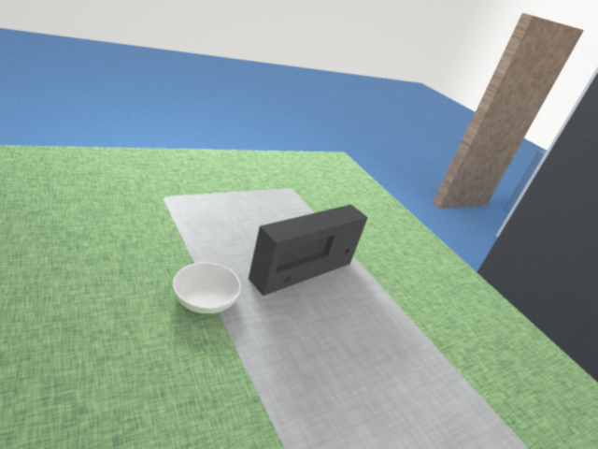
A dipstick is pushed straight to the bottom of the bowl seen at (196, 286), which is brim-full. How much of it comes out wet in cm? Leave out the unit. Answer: 2.2
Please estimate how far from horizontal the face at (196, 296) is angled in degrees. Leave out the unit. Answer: 0
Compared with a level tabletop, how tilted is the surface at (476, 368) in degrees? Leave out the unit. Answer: 0
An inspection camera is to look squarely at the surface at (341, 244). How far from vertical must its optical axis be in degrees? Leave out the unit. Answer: 90
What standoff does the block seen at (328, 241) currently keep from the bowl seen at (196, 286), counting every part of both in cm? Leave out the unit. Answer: 3.0
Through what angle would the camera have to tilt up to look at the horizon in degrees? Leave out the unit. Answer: 32
